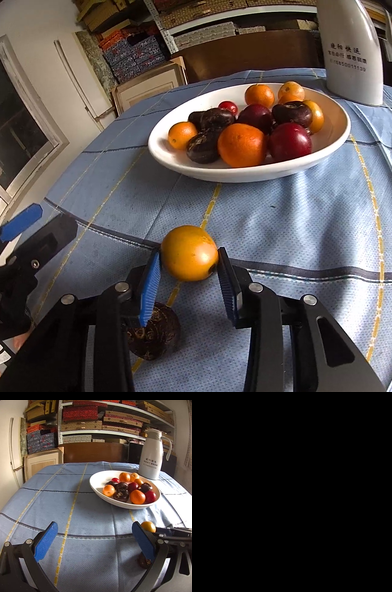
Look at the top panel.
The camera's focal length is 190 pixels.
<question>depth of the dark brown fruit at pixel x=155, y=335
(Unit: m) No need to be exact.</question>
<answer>0.08 m</answer>
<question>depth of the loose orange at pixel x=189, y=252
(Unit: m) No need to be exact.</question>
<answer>0.10 m</answer>
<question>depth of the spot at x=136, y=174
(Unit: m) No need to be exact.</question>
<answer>0.25 m</answer>
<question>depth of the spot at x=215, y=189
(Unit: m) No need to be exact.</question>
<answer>0.18 m</answer>
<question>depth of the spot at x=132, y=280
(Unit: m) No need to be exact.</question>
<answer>0.08 m</answer>
